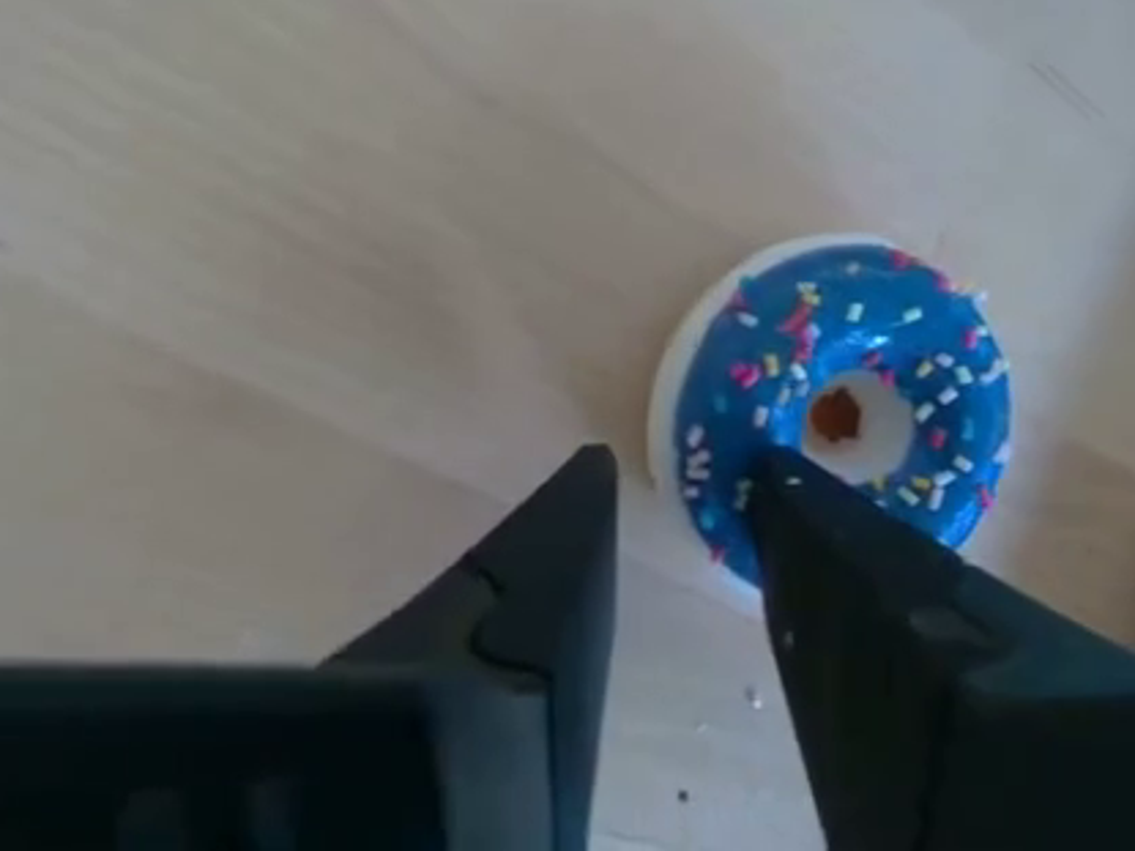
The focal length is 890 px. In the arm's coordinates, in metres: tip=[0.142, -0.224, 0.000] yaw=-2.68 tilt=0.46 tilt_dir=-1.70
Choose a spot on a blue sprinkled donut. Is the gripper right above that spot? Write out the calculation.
Blue sprinkled donut: pixel (854, 414)
Where the gripper would land: (697, 508)
Offset right in the image: about 0.024 m
Offset up in the image: about 0.012 m
Image right, in the arm's axes = (cos(yaw), sin(yaw)) = (cos(-2.68), sin(-2.68)) = (-0.895, -0.445)
Image up, in the arm's axes = (-sin(yaw), cos(yaw)) = (0.445, -0.895)
Move = offset right * image right + offset up * image up = 0.024 * (-0.895, -0.445) + 0.012 * (0.445, -0.895) = (-0.016, -0.021) m
New position = tip + move = (0.142, -0.224) + (-0.016, -0.021) = (0.126, -0.245) m
Length of the move = sqrt((-0.016)^2 + (-0.021)^2) = 0.026 m
Lined up (within 0.02 m)? 0.026 >= 0.02, so no
